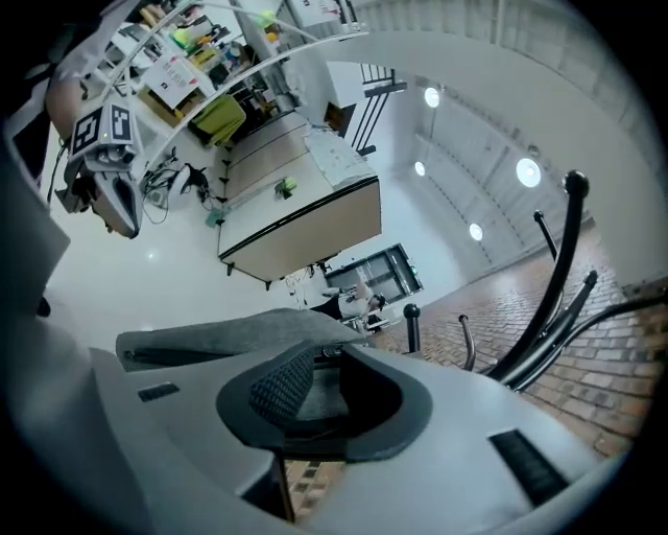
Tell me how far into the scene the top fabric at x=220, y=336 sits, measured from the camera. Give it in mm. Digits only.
97
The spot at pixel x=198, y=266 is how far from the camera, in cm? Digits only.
120.0
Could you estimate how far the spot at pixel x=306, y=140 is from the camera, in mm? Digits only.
1670
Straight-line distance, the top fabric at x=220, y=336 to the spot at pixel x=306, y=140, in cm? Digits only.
227.5
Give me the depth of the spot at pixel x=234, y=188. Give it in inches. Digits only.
71.7
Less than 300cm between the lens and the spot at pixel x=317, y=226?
yes
